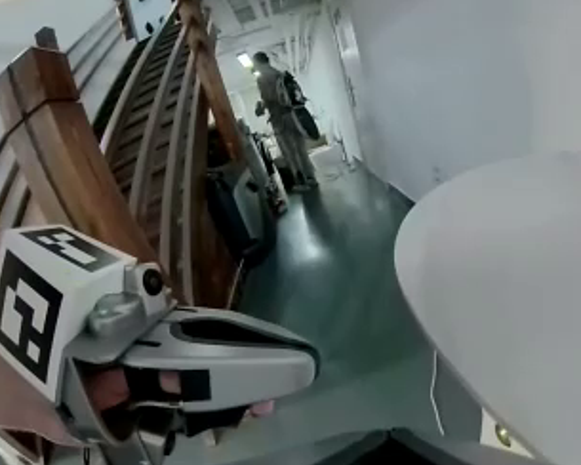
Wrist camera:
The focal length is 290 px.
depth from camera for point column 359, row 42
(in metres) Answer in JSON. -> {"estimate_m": 2.37}
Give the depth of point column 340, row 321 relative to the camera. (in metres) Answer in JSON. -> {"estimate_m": 1.37}
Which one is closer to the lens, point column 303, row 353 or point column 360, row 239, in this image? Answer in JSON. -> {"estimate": "point column 303, row 353"}
